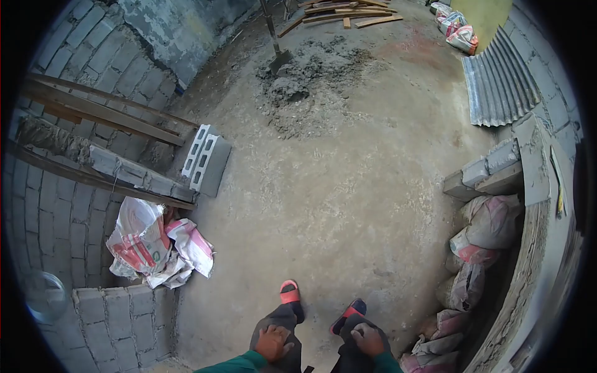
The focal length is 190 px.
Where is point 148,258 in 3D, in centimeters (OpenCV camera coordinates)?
(-103.1, 49.0, 97.3)

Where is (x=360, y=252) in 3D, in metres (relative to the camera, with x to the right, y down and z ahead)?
(0.372, 0.370, 1.016)

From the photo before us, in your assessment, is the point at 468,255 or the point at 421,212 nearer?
the point at 468,255

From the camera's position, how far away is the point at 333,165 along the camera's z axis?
1158mm

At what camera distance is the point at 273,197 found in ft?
3.952

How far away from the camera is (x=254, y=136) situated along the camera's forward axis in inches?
52.60

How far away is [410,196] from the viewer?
102.4 centimetres

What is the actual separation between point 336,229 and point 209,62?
2365mm

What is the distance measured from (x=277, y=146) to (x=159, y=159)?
1.308 meters

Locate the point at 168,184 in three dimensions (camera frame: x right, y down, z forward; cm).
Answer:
(-82.1, -2.3, 103.5)

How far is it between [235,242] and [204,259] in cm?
30.5

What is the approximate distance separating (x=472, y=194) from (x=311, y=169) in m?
1.029

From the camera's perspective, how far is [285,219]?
115.7cm

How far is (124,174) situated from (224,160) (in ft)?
2.419

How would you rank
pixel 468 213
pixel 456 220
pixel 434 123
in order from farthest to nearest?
pixel 434 123 → pixel 456 220 → pixel 468 213

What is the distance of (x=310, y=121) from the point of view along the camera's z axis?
4.007ft

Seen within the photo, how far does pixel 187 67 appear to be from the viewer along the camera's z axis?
5.426 feet

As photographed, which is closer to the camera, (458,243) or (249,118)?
(458,243)

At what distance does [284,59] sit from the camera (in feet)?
4.157

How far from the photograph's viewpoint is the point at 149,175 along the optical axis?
0.866 m

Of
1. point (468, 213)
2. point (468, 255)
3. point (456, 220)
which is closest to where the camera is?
point (468, 255)

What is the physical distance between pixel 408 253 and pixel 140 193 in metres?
1.622

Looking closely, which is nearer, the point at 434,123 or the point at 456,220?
the point at 456,220
